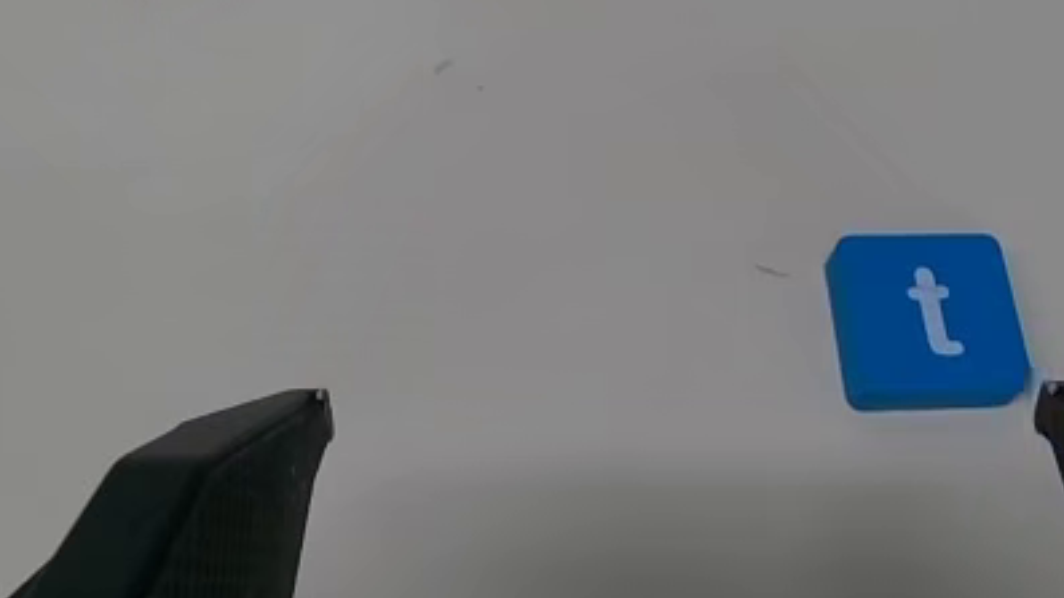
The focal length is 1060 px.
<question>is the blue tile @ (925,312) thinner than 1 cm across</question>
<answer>no</answer>
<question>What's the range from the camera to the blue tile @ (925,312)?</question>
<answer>18.7 cm</answer>
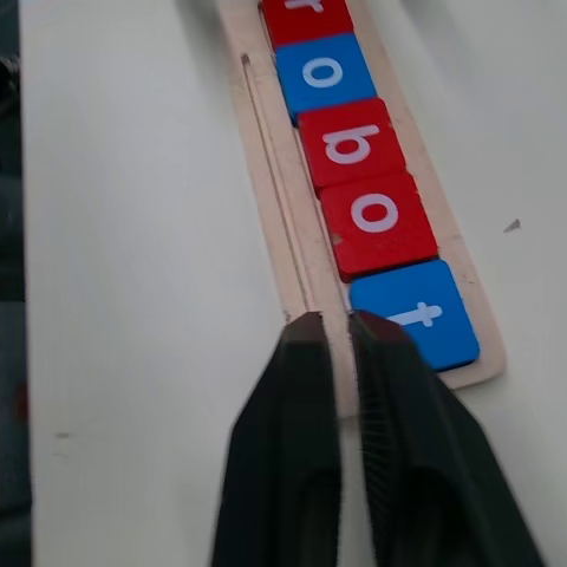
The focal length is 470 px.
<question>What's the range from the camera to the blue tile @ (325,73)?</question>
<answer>14.9 cm</answer>
